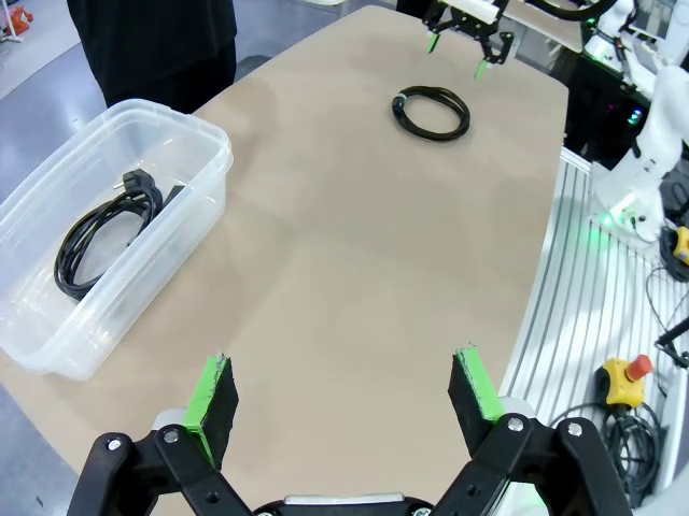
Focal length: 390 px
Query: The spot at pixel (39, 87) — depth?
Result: 78.8 in
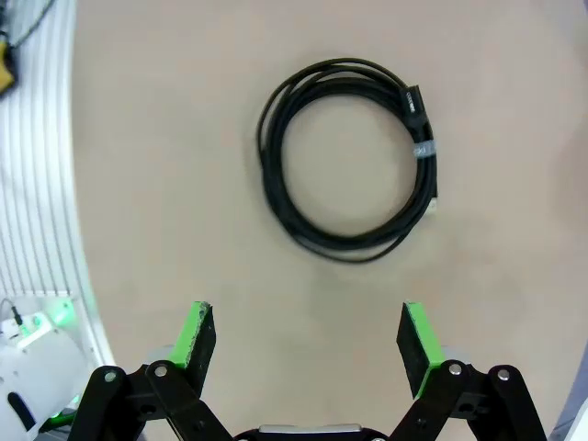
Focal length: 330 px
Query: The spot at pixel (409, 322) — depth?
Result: 4.7 in
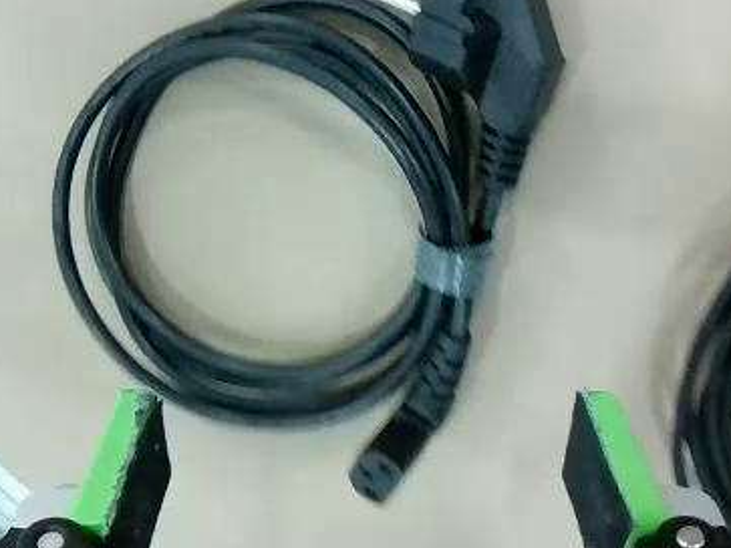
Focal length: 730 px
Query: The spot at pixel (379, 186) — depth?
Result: 9.1 in
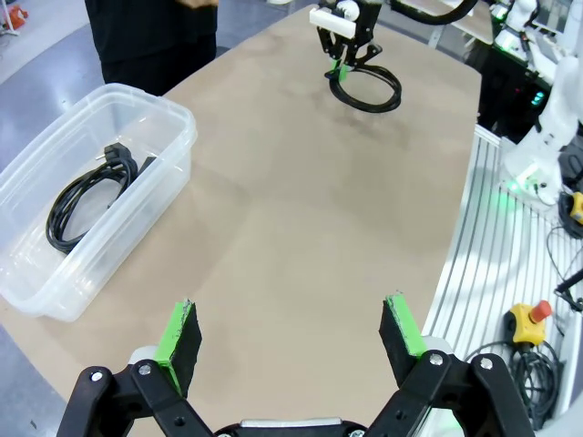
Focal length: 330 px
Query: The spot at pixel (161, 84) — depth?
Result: 28.3 in
